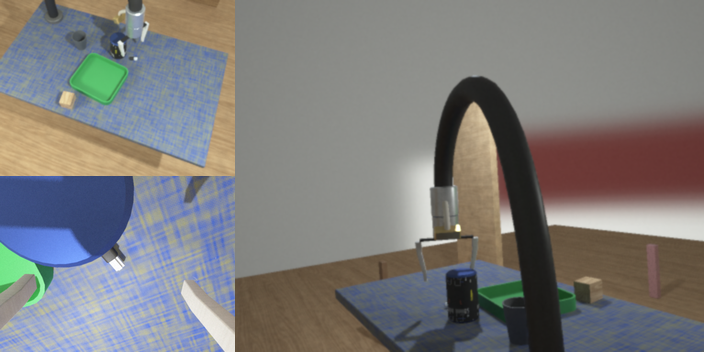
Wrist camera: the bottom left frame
(1) Please report the distance between the lens and the plug. Answer in centimetres. No need to be exact. Digits only.
Solution: 20
